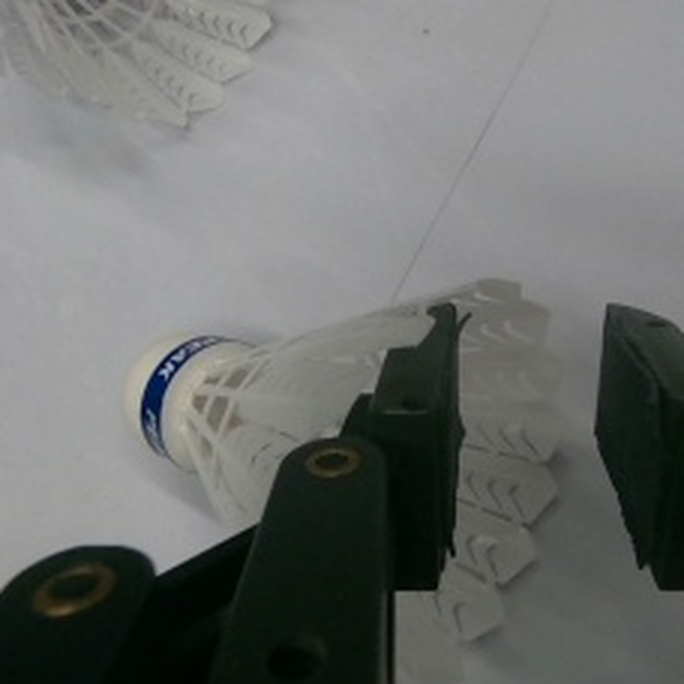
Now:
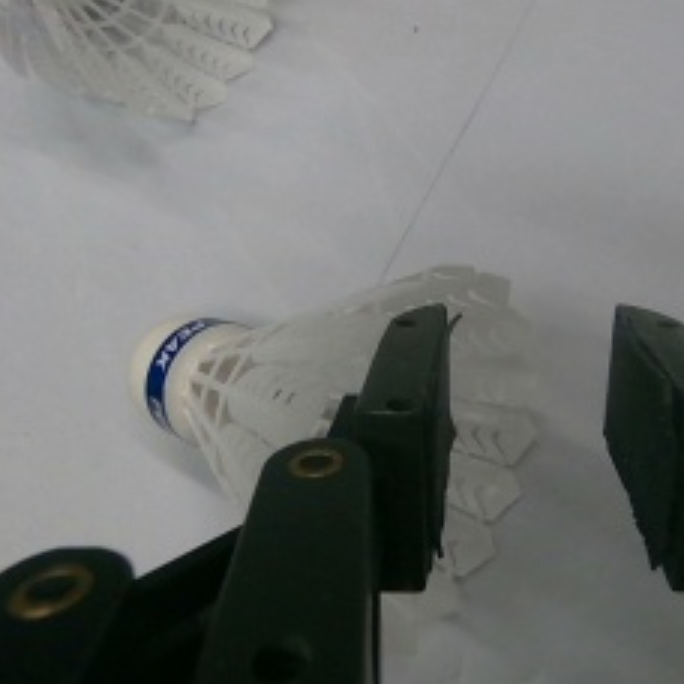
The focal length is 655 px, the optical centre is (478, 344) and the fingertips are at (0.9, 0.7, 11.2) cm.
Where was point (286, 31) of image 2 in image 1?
[286, 30]
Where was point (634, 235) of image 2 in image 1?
[654, 245]
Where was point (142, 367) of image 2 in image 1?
[137, 390]
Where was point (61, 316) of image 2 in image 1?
[44, 335]
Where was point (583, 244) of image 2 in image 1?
[603, 256]
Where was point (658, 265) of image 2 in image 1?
[678, 276]
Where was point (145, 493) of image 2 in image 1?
[135, 523]
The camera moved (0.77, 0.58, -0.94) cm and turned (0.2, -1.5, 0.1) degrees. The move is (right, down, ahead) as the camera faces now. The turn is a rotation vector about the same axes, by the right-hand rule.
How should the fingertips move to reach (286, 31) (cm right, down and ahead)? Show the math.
Match in image 1: (286, 30)
Lens distortion: small
Without the rotation = (286, 30) rotated by (-0.2, 1.5, -0.1) degrees = (304, 35)
Parallax in x = 304 − 286 = 18 px
Pixels from centre = 304 − 478 = -174 px
Depth = (focal length × move right − pixels from centre × move ahead) ÷ parallax = (655 × 0.77 − (-174) × (-0.94)) ÷ 18 = (504.35 − 163.56) ÷ 18 = 340.79 ÷ 18 = 18.9 cm
Right of the camera = (x − centre x) × depth ÷ focal length = (286 − 478) × 18.9 ÷ 655 = -5.5 cm
Down from the camera = (y − centre y) × depth ÷ focal length = (31 − 344) × 18.9 ÷ 655 = -9.0 cm
From the fingertips = (right, down, depth) − fingertips = (-5.5, -9.0, 18.9) − (0.9, 0.7, 11.2) = (-6.4, -9.7, 7.7) cm
Is that point where the fingertips would close? no
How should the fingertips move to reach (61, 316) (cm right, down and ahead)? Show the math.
Match in image 1: (44, 335)
Lens distortion: small
Without the rotation = (44, 335) rotated by (-0.2, 1.5, -0.1) degrees = (68, 338)
Parallax in y = 338 − 316 = 22 px
Pixels from centre = 338 − 344 = -6 px
Depth = (focal length × move down − pixels from centre × move ahead) ÷ parallax = (655 × 0.58 − (-6) × (-0.94)) ÷ 22 = (379.9 − 5.64) ÷ 22 = 374.26 ÷ 22 = 17.0 cm
Right of the camera = (x − centre x) × depth ÷ focal length = (61 − 478) × 17.0 ÷ 655 = -10.8 cm
Down from the camera = (y − centre y) × depth ÷ focal length = (316 − 344) × 17.0 ÷ 655 = -0.7 cm
From the fingertips = (right, down, depth) − fingertips = (-10.8, -0.7, 17.0) − (0.9, 0.7, 11.2) = (-11.7, -1.4, 5.8) cm
Is that point where the fingertips would close? no
